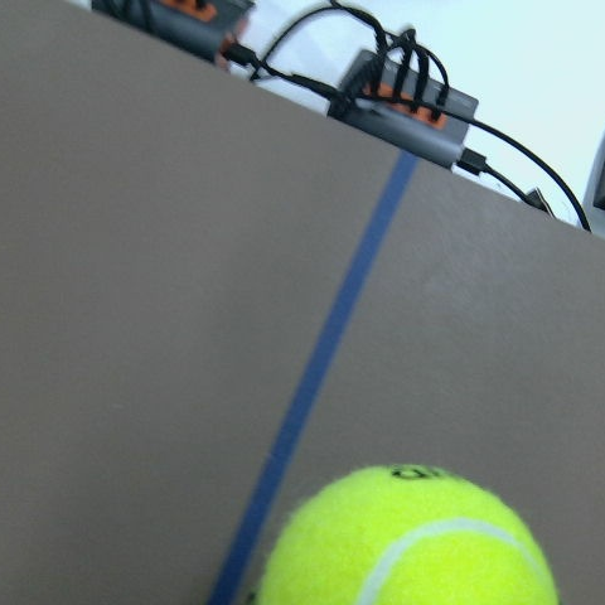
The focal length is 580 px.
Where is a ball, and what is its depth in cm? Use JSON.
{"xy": [403, 535], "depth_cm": 13.3}
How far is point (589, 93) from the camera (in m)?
0.44
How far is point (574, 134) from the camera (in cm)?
43.2
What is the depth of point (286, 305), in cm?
28.2
